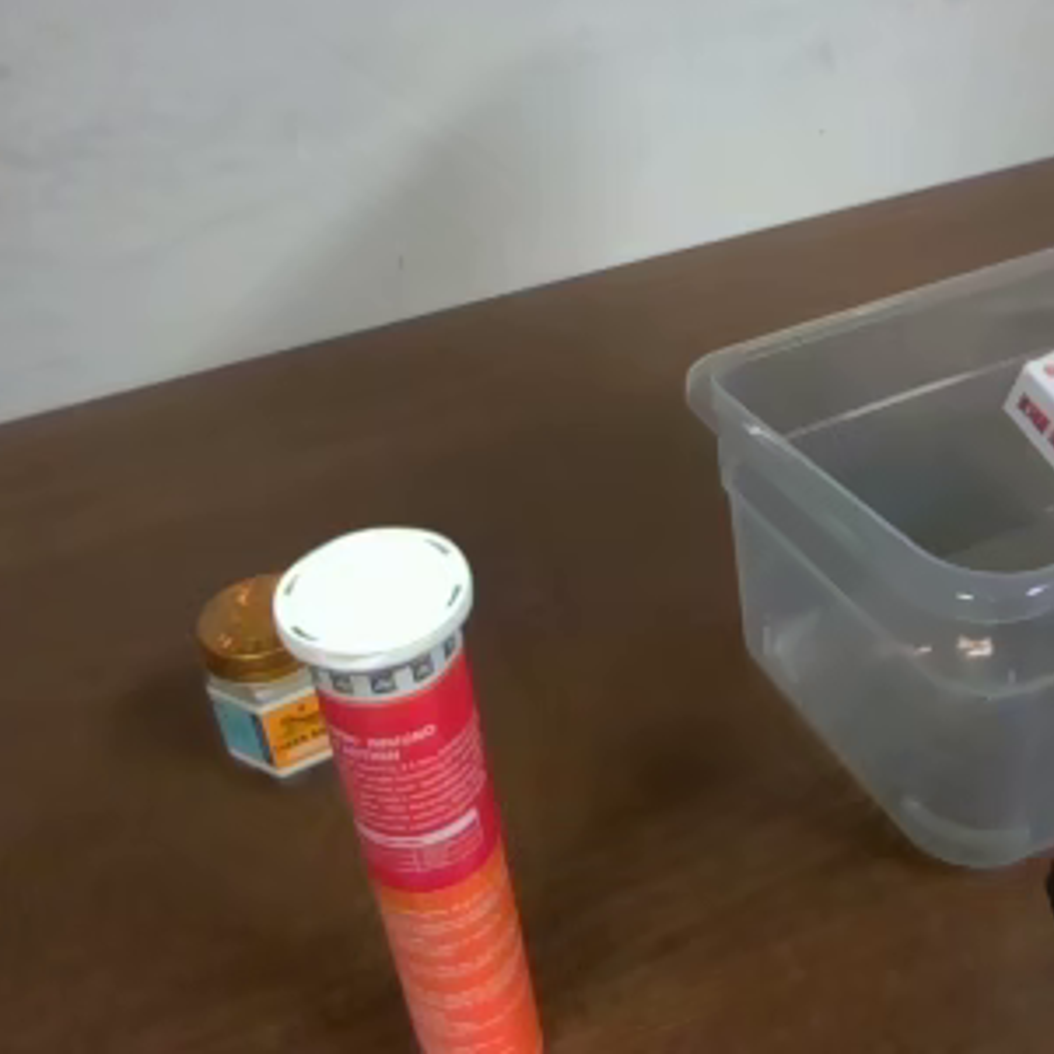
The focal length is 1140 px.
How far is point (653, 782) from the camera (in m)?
0.327
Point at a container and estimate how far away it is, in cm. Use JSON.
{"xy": [978, 646], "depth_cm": 24.4}
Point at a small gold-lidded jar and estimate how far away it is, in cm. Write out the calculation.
Position in the image: (260, 684)
Edge pixels: (228, 590), (288, 776)
Apparent size = sqrt((288 - 228)**2 + (776 - 590)**2) = 195 px
Real size ~ 6.0 cm
Distance = focal length * real size / apparent size = 1140 * 6.0 / 195 = 35.1 cm
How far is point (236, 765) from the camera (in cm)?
35.7
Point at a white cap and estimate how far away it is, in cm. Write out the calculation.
Position in the image: (376, 593)
Edge pixels: (274, 600), (470, 600)
Apparent size = 470 - 274 = 196 px
Real size ~ 3.3 cm
Distance = focal length * real size / apparent size = 1140 * 3.3 / 196 = 19.2 cm
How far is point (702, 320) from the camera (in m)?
0.593
